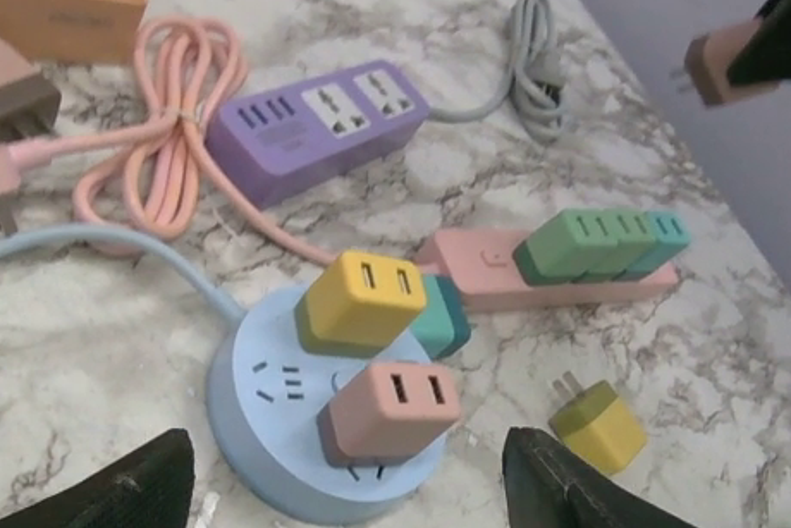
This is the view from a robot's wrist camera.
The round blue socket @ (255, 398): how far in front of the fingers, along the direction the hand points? Around 9.8 cm forward.
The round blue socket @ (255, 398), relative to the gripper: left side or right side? Left.
